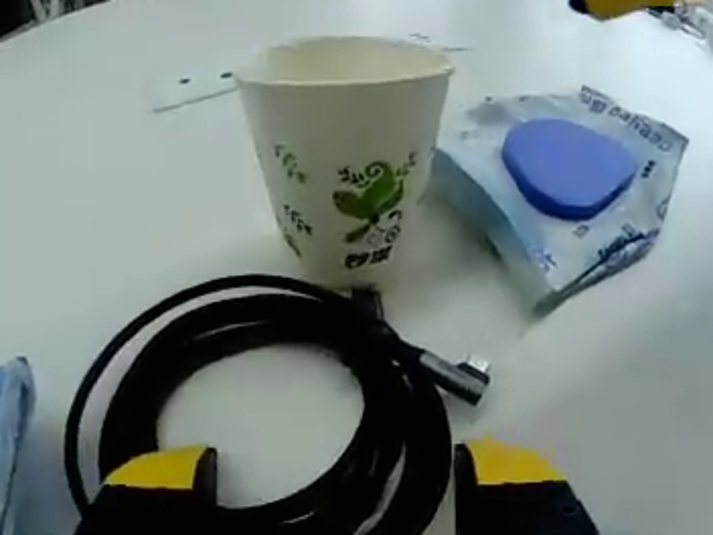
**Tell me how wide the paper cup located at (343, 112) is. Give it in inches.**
approximately 2.2 in

